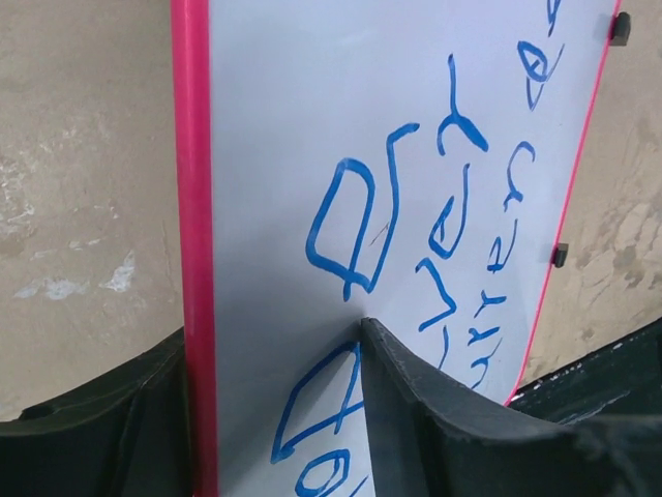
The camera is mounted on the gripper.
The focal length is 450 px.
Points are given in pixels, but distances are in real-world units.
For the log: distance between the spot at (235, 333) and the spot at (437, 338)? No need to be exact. ~5 inches.
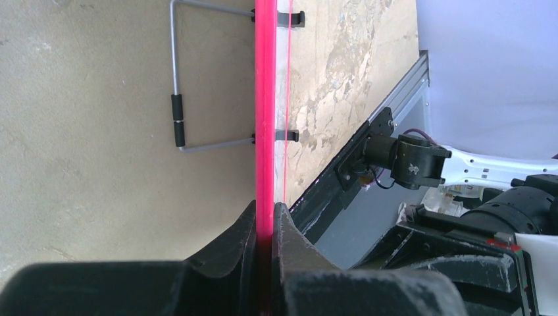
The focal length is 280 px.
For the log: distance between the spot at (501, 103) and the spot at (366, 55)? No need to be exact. ~15 inches.
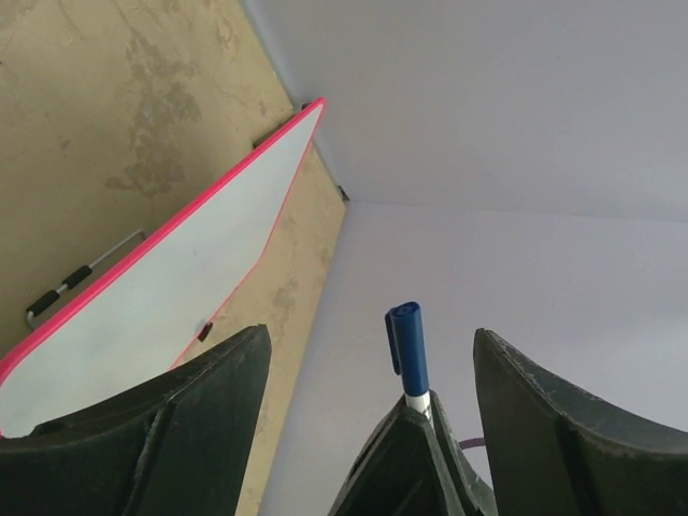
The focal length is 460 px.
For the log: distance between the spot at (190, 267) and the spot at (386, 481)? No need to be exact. ~11 inches.
